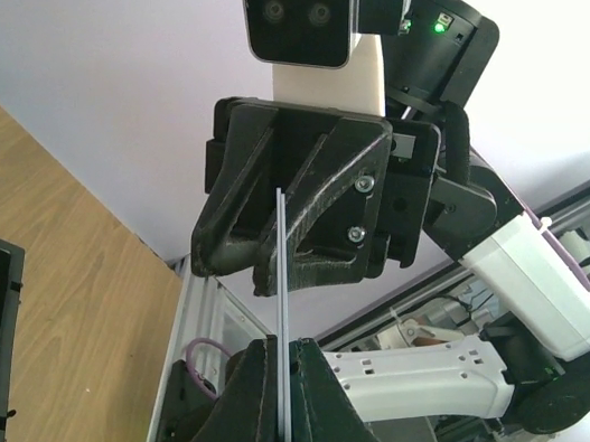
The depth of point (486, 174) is 26.8 cm.
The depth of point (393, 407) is 39.7 cm.
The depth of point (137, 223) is 64.4 cm.
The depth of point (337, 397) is 6.7 cm.
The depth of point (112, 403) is 40.6 cm.
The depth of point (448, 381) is 39.2 cm.
